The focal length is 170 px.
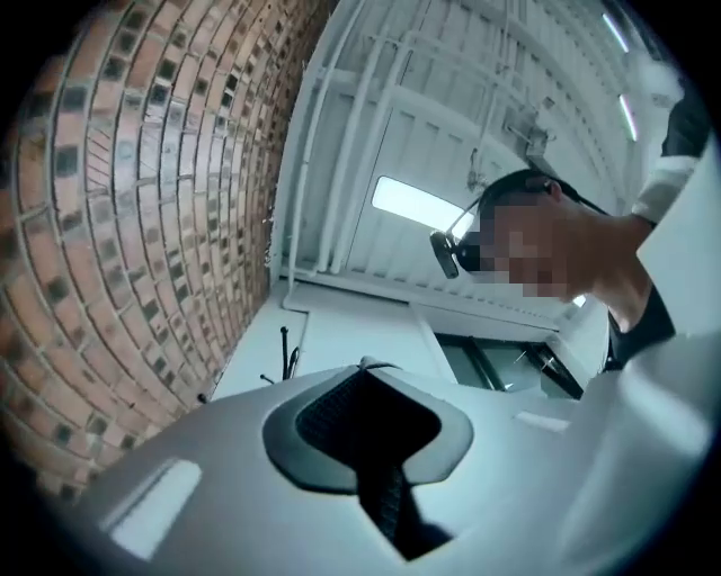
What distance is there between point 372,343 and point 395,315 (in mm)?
460

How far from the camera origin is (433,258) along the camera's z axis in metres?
1.70

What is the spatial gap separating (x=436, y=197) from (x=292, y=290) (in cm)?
126.2

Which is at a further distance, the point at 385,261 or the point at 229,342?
the point at 385,261

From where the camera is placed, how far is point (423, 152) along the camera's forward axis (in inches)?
46.57

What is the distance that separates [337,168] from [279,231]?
0.61 metres

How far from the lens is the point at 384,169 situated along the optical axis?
49.66 inches

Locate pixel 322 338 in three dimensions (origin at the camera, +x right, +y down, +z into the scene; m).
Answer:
(-0.237, 0.338, 1.068)

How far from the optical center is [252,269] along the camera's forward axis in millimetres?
876

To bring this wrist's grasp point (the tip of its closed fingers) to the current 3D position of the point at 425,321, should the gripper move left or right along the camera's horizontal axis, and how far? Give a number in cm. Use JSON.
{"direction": "right", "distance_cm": 61.3}

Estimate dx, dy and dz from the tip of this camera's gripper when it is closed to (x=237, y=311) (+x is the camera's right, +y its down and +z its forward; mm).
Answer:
(-642, 76, 660)

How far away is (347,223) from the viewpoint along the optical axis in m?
1.22

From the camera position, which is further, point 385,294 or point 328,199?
point 385,294

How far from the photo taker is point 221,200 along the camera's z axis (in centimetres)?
46.3

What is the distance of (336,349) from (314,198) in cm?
122.4

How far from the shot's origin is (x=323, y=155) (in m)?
1.16

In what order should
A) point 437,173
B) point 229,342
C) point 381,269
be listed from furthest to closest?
1. point 381,269
2. point 437,173
3. point 229,342

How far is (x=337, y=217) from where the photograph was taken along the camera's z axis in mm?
1234

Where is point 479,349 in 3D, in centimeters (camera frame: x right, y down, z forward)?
(151.4, 79.7, 181.2)

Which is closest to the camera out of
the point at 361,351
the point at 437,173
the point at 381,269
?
the point at 361,351

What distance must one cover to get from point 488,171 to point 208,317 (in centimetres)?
234.6

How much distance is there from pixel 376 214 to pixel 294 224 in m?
0.75

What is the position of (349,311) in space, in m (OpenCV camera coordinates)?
(-0.078, 0.205, 1.393)

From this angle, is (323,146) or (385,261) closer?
(323,146)

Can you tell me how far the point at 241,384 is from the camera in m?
0.66

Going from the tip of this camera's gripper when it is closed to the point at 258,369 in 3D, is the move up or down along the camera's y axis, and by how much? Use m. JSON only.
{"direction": "down", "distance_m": 0.382}

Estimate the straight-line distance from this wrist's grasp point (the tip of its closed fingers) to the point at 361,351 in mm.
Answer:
1015
